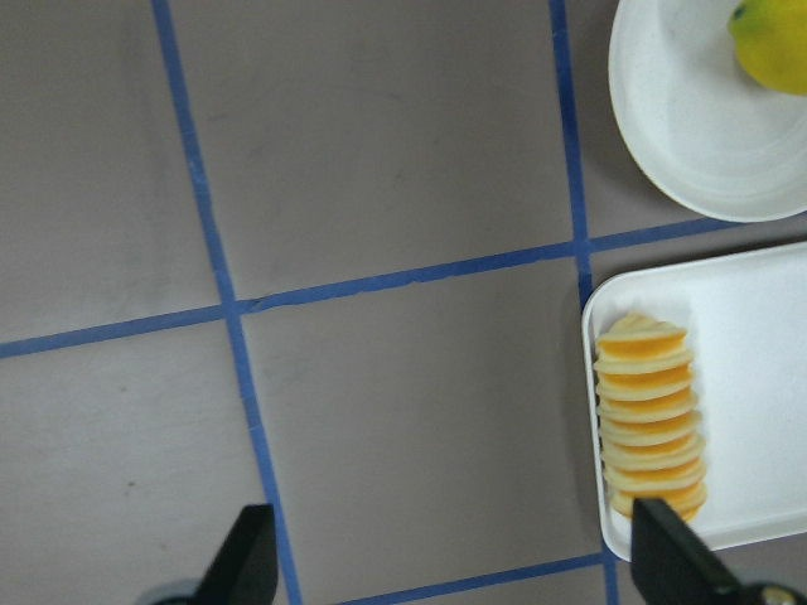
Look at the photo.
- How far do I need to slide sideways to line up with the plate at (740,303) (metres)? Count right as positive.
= +0.221
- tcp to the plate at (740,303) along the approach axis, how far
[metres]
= 0.254
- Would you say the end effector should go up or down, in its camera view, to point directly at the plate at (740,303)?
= up
